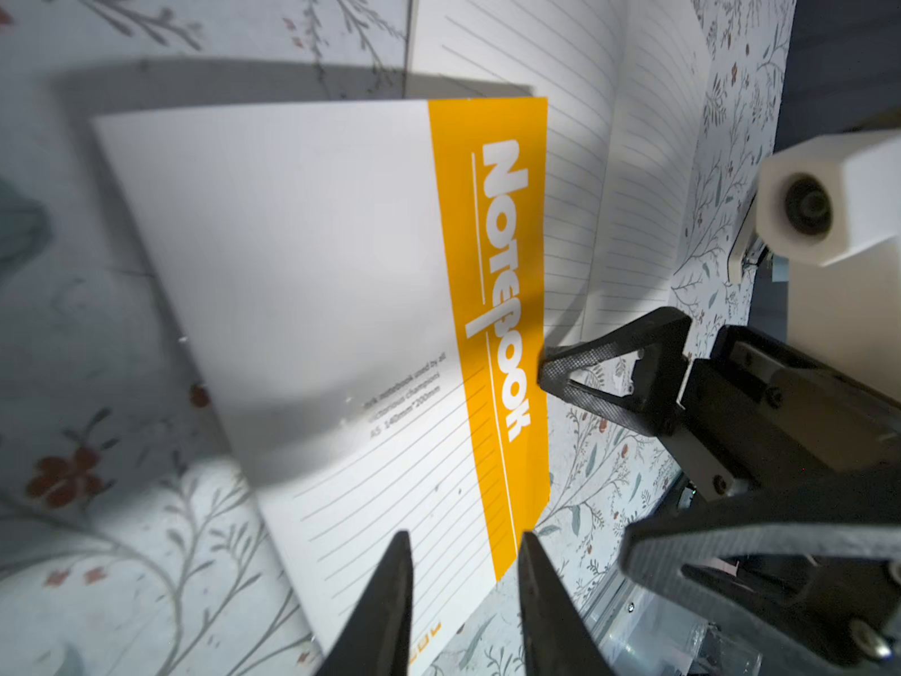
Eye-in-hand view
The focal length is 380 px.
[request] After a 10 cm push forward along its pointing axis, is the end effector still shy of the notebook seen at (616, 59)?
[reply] Yes
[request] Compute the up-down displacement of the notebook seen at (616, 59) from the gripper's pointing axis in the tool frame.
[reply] 12 cm up
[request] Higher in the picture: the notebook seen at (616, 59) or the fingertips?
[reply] The notebook seen at (616, 59)
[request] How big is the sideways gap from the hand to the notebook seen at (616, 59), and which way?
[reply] 8 cm to the right
